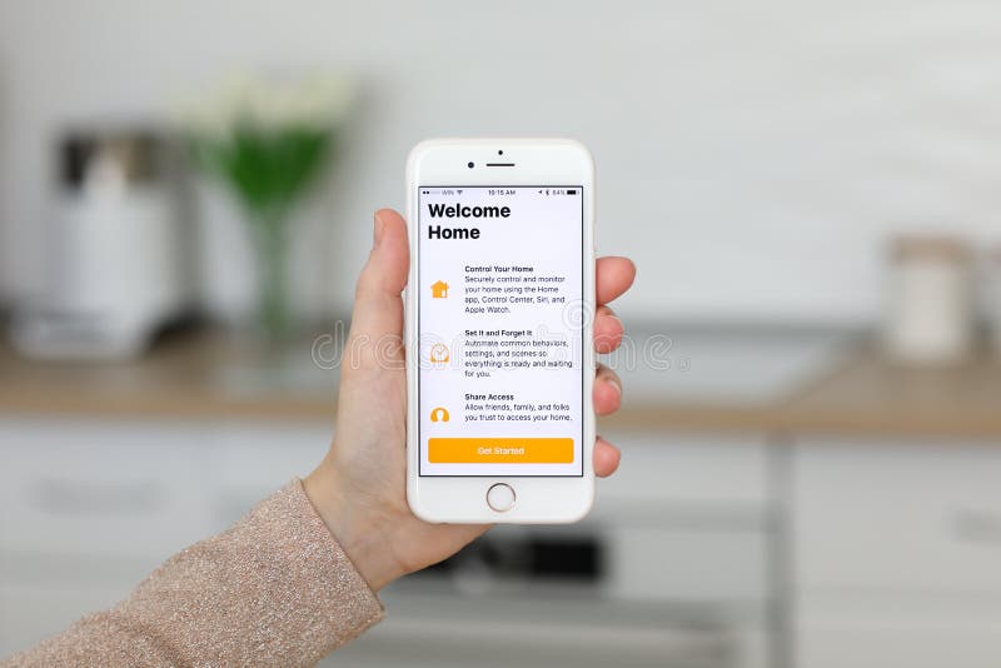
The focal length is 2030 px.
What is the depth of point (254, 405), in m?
1.068
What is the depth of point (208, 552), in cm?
71.4
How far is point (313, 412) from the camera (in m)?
1.059
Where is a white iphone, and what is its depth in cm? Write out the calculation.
Location: (499, 330)
Endpoints: (499, 518), (503, 139)
Apparent size = sqrt((503 - 499)^2 + (518 - 139)^2) = 379 px
Actual size ≈ 13.7 cm
Distance = focal length * actual size / apparent size = 2030 * 13.7 / 379 = 73.4 cm
